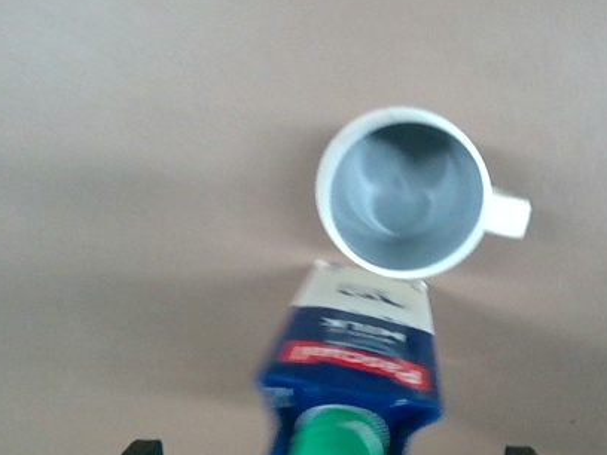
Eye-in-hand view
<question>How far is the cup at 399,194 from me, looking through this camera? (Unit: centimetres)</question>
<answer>36.8 cm</answer>
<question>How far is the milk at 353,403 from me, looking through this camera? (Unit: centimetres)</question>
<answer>21.5 cm</answer>
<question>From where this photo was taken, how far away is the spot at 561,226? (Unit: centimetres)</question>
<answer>35.5 cm</answer>
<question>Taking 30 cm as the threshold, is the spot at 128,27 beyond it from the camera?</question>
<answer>yep</answer>
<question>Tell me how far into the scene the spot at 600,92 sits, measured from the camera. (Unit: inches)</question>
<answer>13.4 in</answer>
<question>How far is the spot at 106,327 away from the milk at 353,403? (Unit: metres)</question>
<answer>0.257 m</answer>
